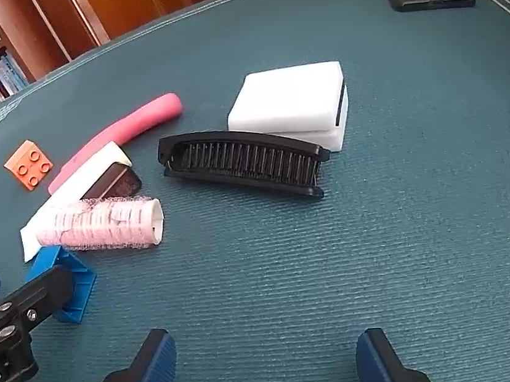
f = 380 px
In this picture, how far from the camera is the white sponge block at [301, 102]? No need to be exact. 18 centimetres
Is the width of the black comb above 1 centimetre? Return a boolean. true
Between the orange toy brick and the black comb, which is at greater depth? the orange toy brick
